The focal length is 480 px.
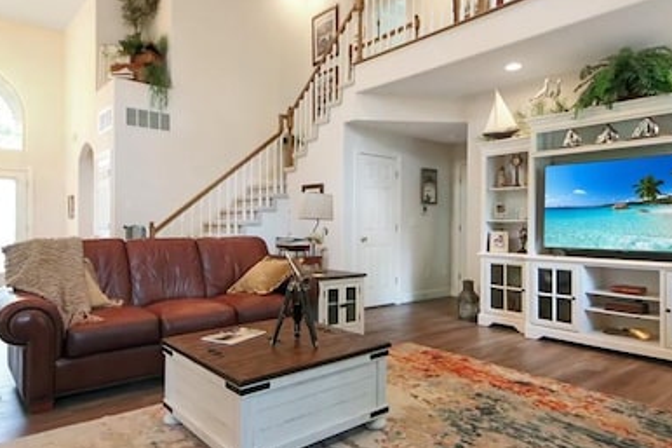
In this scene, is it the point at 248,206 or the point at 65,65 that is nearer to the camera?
the point at 248,206

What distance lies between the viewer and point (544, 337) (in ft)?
14.9

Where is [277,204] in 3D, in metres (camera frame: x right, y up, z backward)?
(-0.78, 0.26, -6.51)

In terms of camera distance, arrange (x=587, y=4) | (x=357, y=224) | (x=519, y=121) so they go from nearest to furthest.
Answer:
(x=587, y=4) → (x=519, y=121) → (x=357, y=224)

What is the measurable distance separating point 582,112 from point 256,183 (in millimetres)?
4120

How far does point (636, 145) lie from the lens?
400cm

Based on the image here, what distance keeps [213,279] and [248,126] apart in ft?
11.9

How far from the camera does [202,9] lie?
267 inches

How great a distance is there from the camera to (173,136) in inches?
258

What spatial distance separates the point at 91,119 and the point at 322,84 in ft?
11.3

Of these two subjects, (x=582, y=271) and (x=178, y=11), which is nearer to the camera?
(x=582, y=271)

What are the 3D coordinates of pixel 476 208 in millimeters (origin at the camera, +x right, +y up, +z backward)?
(1657, 191, -5647)

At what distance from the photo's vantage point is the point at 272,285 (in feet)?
13.5

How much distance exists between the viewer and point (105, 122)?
6.47m

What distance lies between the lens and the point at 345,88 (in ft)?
19.0

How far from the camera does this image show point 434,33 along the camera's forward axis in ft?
15.0

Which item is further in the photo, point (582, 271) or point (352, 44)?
point (352, 44)

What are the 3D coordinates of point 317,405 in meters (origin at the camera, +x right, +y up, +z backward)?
(-0.09, -0.86, -2.32)

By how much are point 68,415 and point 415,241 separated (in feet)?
16.0

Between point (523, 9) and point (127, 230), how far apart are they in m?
4.93

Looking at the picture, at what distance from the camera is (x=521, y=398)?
2.99 meters

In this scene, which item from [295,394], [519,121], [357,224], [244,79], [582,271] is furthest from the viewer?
[244,79]

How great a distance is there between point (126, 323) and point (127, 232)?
10.3ft
